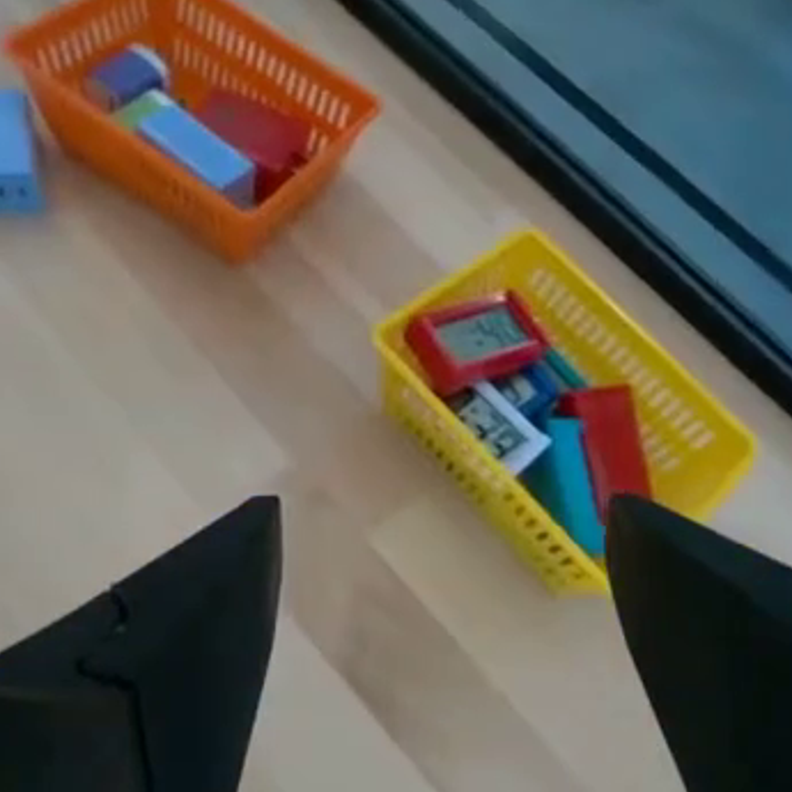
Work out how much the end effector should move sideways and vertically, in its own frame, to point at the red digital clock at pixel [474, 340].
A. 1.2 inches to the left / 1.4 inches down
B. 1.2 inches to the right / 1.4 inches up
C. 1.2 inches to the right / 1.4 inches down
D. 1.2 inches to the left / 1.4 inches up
C
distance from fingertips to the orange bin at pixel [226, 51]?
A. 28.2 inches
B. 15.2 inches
B
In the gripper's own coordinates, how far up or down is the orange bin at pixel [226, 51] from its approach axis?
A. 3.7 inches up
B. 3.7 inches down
A
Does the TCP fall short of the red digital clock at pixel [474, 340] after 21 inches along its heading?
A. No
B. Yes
A
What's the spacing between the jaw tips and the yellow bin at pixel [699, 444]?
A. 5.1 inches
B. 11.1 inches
B
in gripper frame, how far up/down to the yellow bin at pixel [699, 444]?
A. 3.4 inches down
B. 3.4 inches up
A
